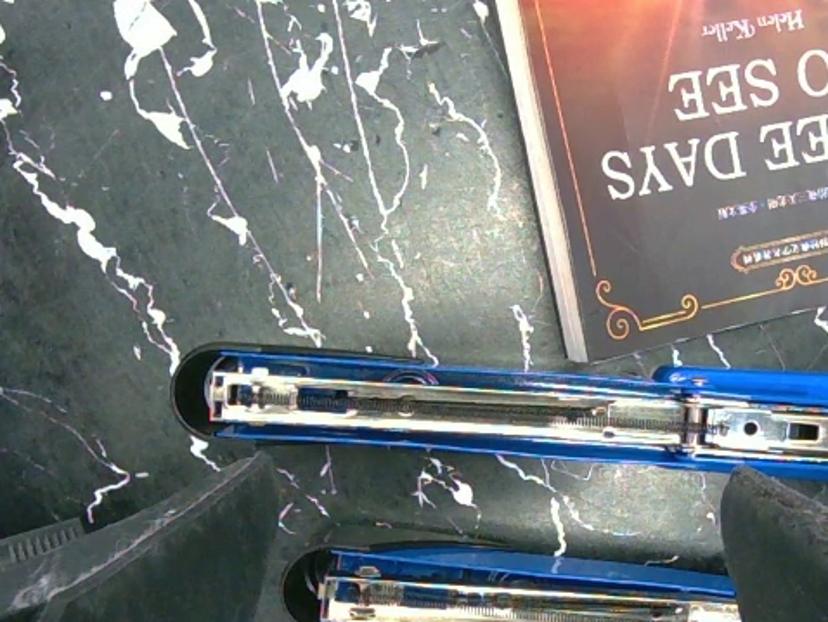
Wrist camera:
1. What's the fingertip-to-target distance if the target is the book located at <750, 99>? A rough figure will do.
Distance from the claw tips to the book located at <750, 99> is estimated at 14 centimetres.
